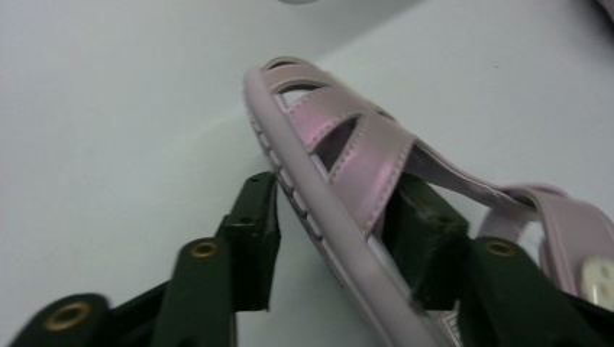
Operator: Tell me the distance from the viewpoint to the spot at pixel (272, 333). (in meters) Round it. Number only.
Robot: 0.13
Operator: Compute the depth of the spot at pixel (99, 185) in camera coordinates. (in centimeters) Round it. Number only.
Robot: 17
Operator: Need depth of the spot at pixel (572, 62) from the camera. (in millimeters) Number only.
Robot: 177
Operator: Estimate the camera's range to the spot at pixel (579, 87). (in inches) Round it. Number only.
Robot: 7
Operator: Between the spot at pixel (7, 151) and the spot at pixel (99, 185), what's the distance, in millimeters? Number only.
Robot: 73
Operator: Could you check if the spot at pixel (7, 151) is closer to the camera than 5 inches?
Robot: no
